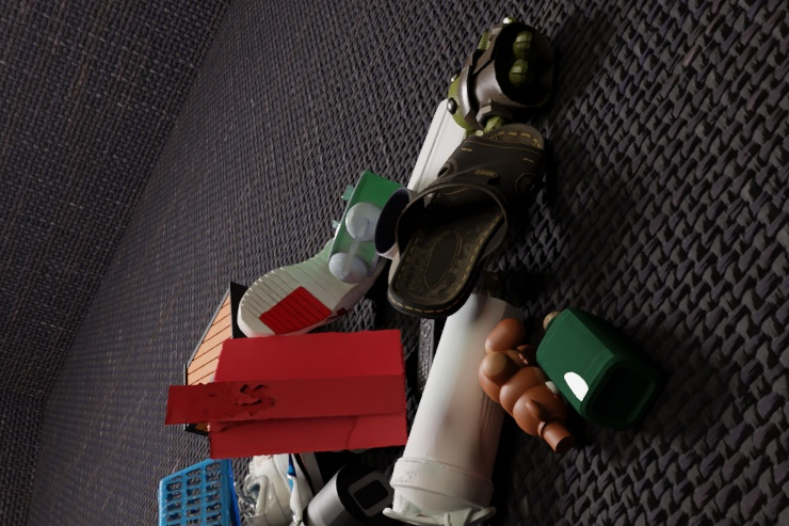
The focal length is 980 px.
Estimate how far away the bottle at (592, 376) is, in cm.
80.3
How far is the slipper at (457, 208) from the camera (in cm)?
94.7
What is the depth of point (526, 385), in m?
0.81
